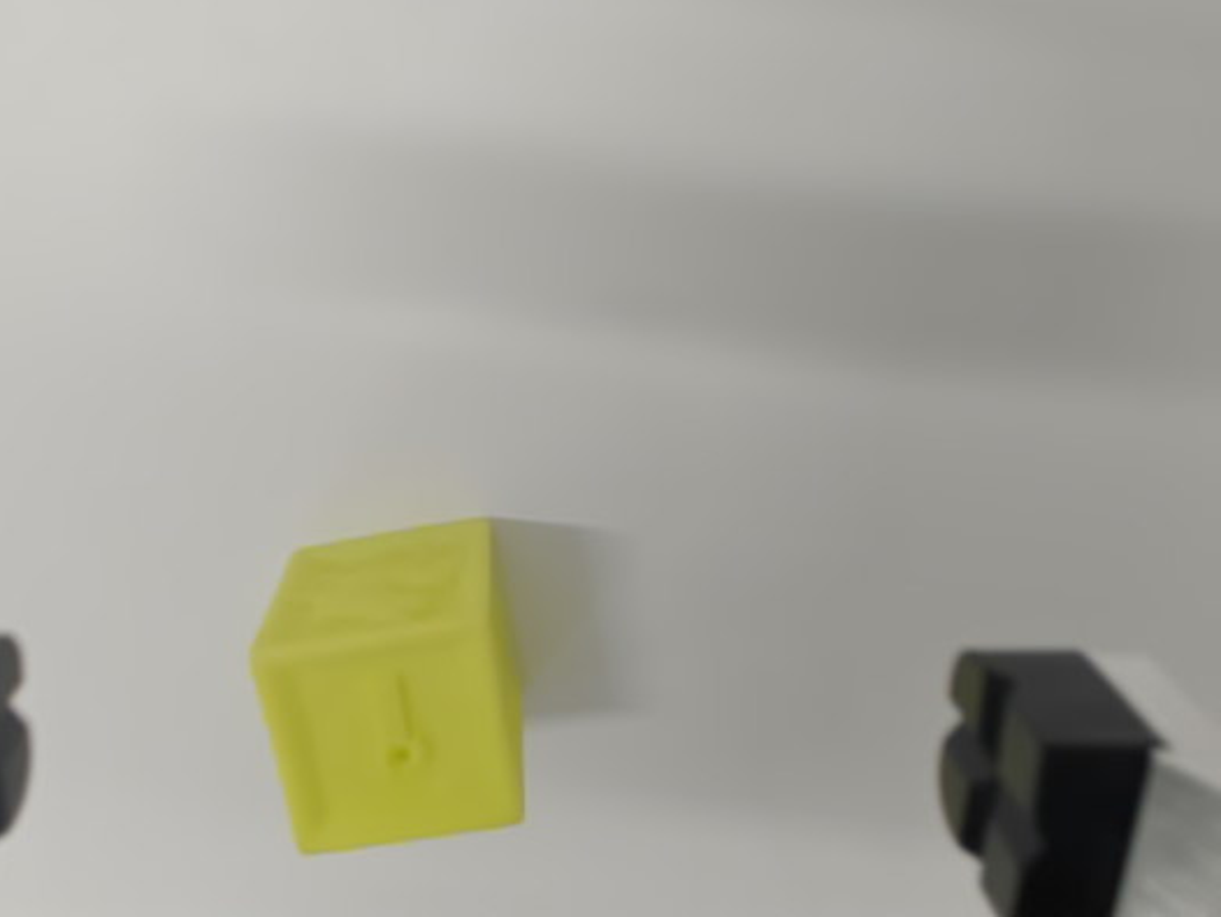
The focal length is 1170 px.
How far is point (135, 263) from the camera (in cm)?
29.0
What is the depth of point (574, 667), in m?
0.322
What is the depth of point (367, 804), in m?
0.275
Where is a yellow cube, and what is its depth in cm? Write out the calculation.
Position in the image: (381, 655)
Edge pixels: (363, 540), (412, 837)
Apparent size = √((412 − 363)² + (837 − 540)²) = 301 px
Physical size ≈ 7.3 cm
Depth = focal length × physical size / apparent size = 1170 × 7.3 / 301 = 28.4 cm
